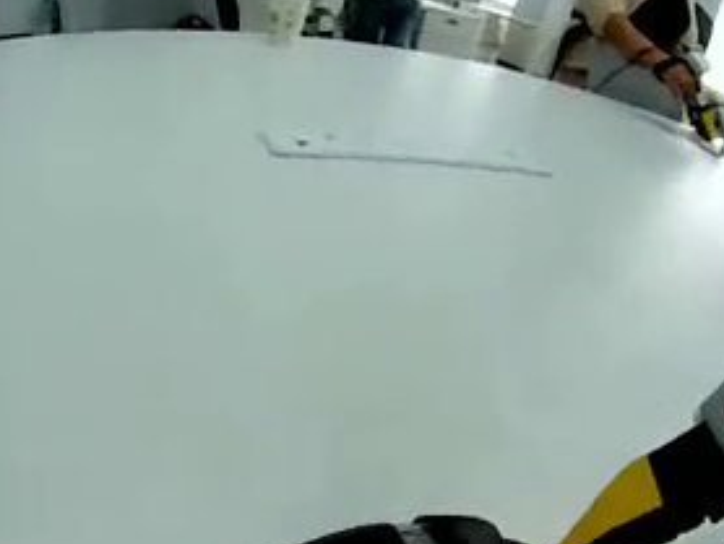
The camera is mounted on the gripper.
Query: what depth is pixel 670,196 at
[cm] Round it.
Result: 66 centimetres
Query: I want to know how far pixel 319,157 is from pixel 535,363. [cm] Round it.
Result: 27 centimetres
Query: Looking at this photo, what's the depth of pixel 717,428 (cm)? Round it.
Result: 14 centimetres
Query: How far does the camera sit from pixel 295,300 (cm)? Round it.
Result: 29 centimetres
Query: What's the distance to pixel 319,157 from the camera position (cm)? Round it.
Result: 47 centimetres
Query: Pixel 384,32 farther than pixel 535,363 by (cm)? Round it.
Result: 235 centimetres
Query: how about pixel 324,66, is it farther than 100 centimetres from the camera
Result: no
